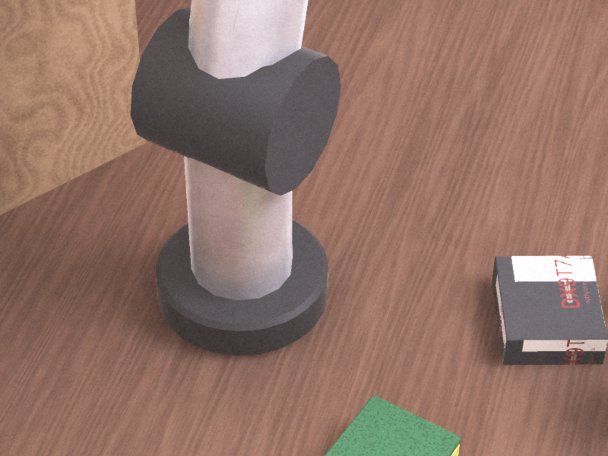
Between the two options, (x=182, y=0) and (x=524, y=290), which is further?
(x=182, y=0)

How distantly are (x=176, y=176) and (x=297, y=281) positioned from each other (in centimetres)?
19.1

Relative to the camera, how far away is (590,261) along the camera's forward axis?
1.236 m

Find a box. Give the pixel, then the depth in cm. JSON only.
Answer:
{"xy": [549, 311], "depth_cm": 119.8}

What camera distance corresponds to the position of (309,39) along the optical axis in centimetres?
148.7

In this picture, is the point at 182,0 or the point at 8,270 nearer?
the point at 8,270

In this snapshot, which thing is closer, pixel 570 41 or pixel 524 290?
pixel 524 290

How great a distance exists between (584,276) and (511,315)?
73 millimetres

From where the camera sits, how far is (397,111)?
141.1 centimetres

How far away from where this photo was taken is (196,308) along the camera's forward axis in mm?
1190

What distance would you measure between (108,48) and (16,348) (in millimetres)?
256

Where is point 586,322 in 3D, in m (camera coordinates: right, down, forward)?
(0.210, 0.070, 1.189)

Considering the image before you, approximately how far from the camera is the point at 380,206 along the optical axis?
1323 mm

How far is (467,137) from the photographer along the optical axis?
4.547 ft

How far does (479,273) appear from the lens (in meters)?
1.267

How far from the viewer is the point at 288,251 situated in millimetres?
1195

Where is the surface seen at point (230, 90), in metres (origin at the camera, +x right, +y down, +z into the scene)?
(-0.049, -0.091, 1.060)

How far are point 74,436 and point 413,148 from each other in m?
0.408
